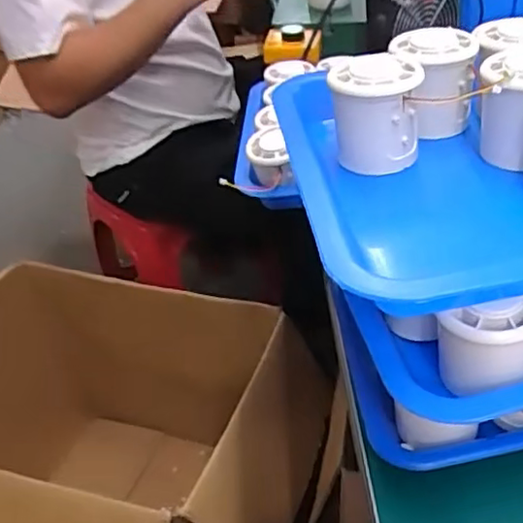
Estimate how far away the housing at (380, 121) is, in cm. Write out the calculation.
Endpoints: (377, 53), (376, 176)
Physical size ≈ 7.6 cm
Size in the image = sqrt((377 - 376)^2 + (176 - 53)^2) = 123 px
Focal length ≈ 630 px
Distance from the camera = focal length * physical size / size in the image = 630 * 7.6 / 123 = 38.9 cm
